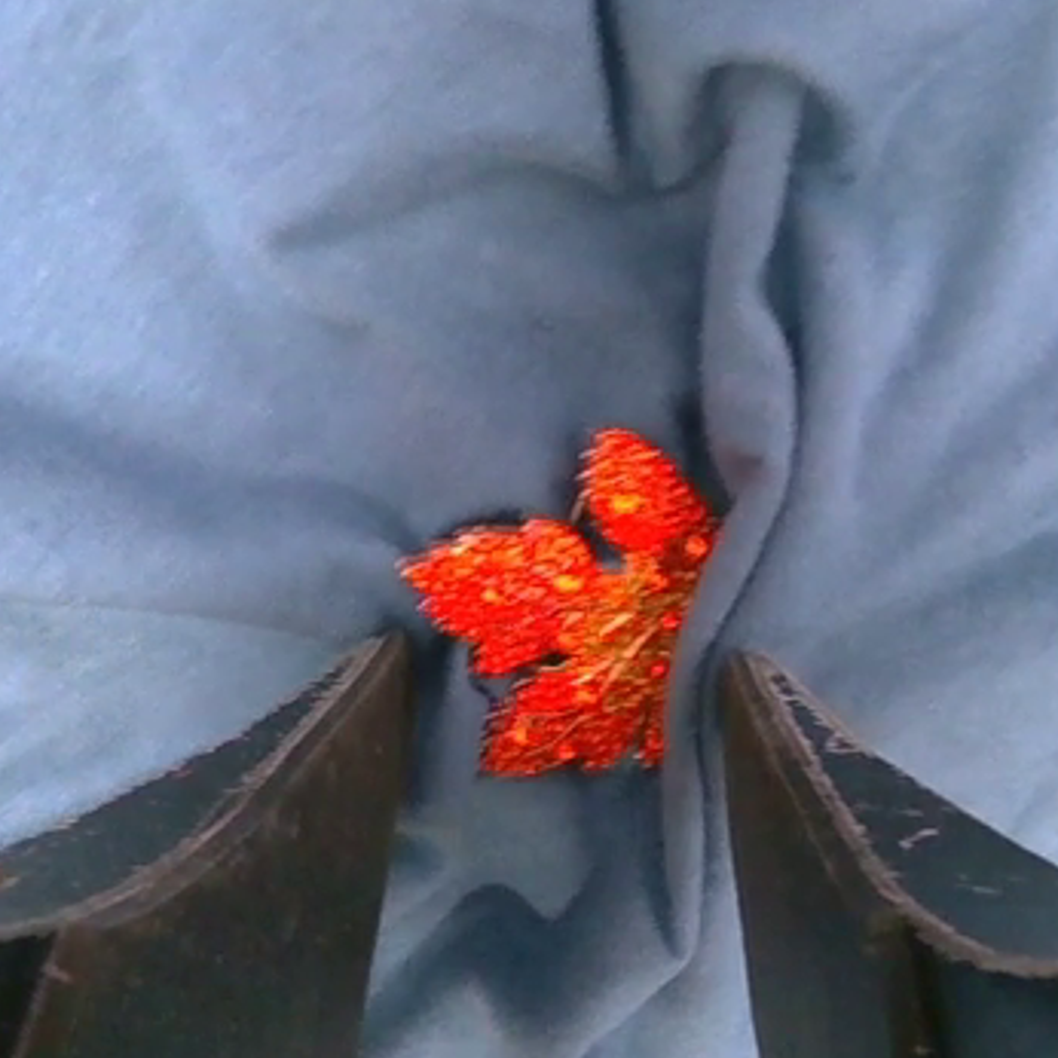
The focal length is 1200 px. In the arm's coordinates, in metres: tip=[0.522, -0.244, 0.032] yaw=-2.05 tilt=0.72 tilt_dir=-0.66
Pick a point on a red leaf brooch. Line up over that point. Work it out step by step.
Red leaf brooch: at (564, 619)
Spot straight below the gripper: (561, 665)
Gap right in the image ≈ 0.000 m
Gap up in the image ≈ 0.006 m
Image right, in the arm's axes = (cos(yaw), sin(yaw)) = (cos(-2.05), sin(-2.05)) = (-0.461, -0.887)
Image up, in the arm's axes = (-sin(yaw), cos(yaw)) = (0.887, -0.461)
Move = gap right × image right + gap up × image up = 0.000 × (-0.461, -0.887) + 0.006 × (0.887, -0.461) = (0.005, -0.003) m
Goal = tip + move = (0.522, -0.244) + (0.005, -0.003) = (0.527, -0.247) m
Length of the move = √(0.005² + (-0.003)²) = 0.006 m
Lined up already (within 0.02 m)? 0.006 < 0.02, so yes
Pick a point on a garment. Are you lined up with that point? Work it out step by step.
Garment: at (175, 197)
Spot straight below the gripper: (561, 665)
Gap right in the image ≈ -0.045 m
Gap up in the image ≈ 0.057 m
Image right, in the arm's axes = (cos(yaw), sin(yaw)) = (cos(-2.05), sin(-2.05)) = (-0.461, -0.887)
Image up, in the arm's axes = (-sin(yaw), cos(yaw)) = (0.887, -0.461)
Move = gap right × image right + gap up × image up = -0.045 × (-0.461, -0.887) + 0.057 × (0.887, -0.461) = (0.071, 0.014) m
Goal = tip + move = (0.522, -0.244) + (0.071, 0.014) = (0.593, -0.230) m
Length of the move = √(0.071² + 0.014²) = 0.072 m
Lined up (within 0.02 m)? 0.072 ≥ 0.02, so no
